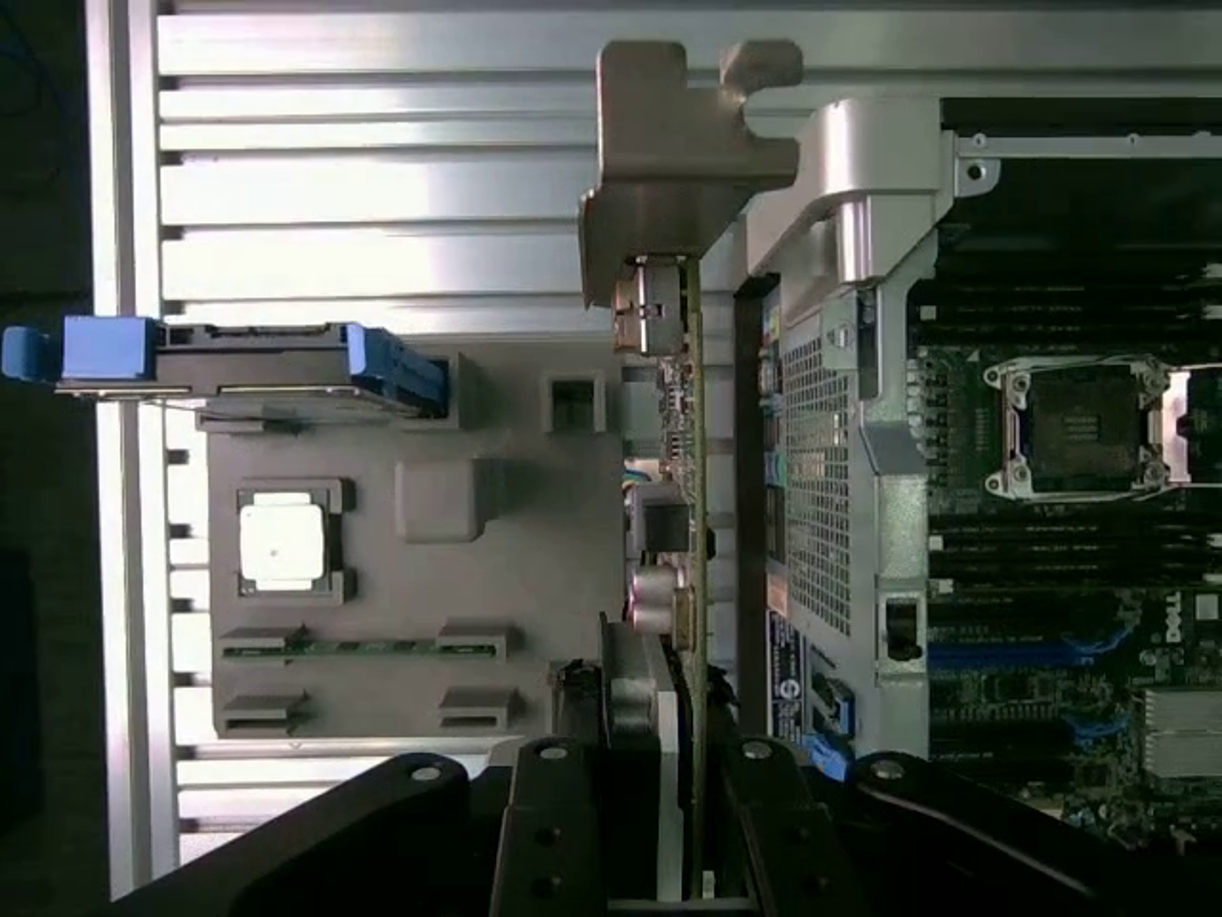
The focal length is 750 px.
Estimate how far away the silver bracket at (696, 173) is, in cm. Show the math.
True size ~ 2.6 cm
Edges: (600, 168), (793, 179)
Size in pixels = sqrt((793 - 600)**2 + (179 - 168)**2) = 193 px
Distance = focal length * true size / size in pixels = 750 * 2.6 / 193 = 10.1 cm
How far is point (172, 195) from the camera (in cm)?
40.1
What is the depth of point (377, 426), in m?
0.39
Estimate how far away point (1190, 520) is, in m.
0.39
